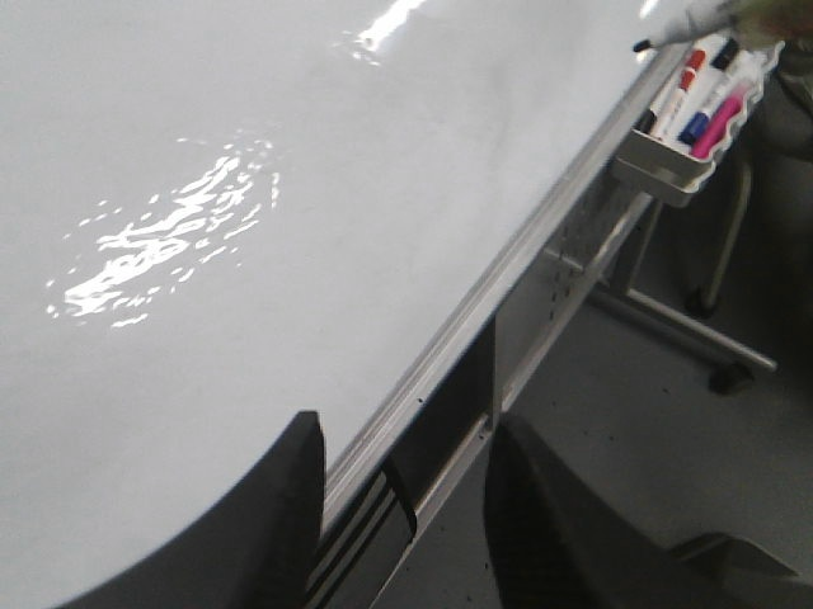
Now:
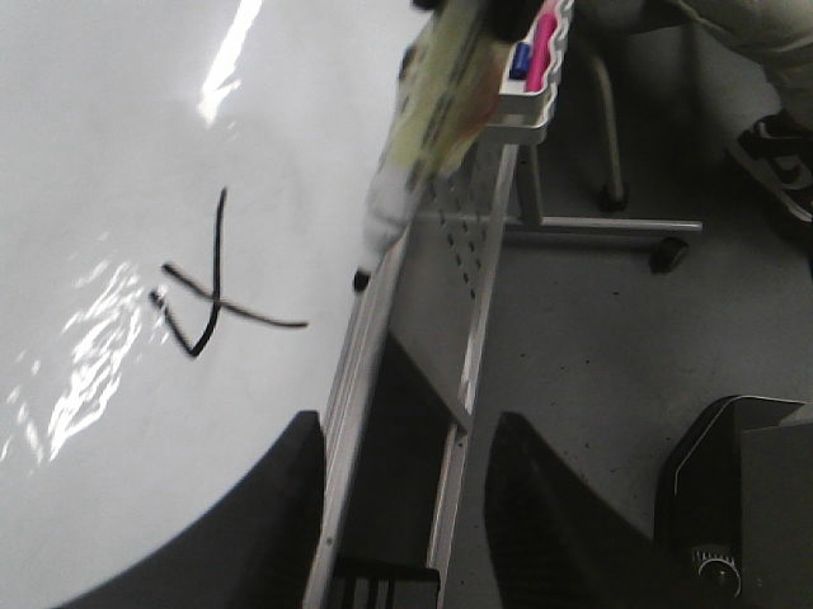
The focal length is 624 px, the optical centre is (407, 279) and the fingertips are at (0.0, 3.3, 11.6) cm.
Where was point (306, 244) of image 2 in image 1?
[490, 180]
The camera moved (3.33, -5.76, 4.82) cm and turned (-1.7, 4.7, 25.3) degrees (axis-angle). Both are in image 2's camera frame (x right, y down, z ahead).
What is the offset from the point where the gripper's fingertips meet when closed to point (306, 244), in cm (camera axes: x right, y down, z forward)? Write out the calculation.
In image 1: (490, 180)
Lens distortion: small
Corrected for the turn = (490, 180) rotated by (1.7, -4.7, -25.3) degrees = (386, 147)
Parallax in y = 147 - 244 = -97 px
Pixels from centre = 147 - 279 = -132 px
Depth = (focal length · move down - pixels from centre · move ahead) / parallax = (624 · (-5.76) - (-132) · 4.82) / (-97) = (-3594.24 - (-636.24)) / (-97) = -2958 / (-97) = 30.5 cm
Right of the camera = (x - centre x) · depth / focal length = (306 - 407) · 30.5 / 624 = -4.9 cm
Down from the camera = (y - centre y) · depth / focal length = (244 - 279) · 30.5 / 624 = -1.7 cm
Offset = (right, down, depth) - fingertips = (-4.9, -1.7, 30.5) - (0.0, 3.3, 11.6) = (-4.9, -5.0, 18.9) cm
Between the fingers? no
